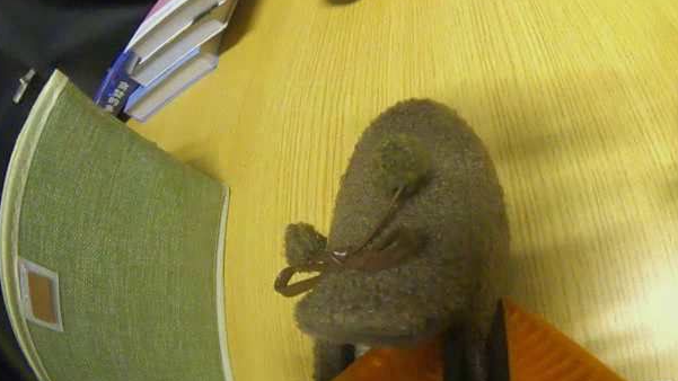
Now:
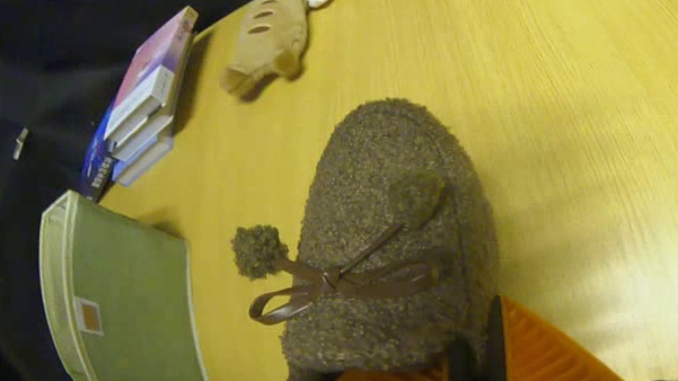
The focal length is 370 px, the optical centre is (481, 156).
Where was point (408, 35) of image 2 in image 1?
out of view
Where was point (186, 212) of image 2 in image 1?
[228, 146]
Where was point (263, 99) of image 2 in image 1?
[365, 2]
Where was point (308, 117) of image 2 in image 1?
[454, 14]
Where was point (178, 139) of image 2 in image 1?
[227, 56]
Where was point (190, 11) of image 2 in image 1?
out of view
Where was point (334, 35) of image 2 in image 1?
out of view
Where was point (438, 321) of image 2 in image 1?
on the gripper
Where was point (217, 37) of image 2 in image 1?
out of view
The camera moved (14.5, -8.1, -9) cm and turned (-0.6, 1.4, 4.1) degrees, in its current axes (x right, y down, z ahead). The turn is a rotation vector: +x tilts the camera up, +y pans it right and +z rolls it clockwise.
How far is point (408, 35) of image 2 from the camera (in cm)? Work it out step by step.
Same point in image 1: out of view, so can't triangulate
Depth ≈ 37.6 cm
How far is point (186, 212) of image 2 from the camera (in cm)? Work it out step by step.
Same point in image 1: (228, 146)
Lens distortion: too large to triangulate
Depth ≈ 35.2 cm
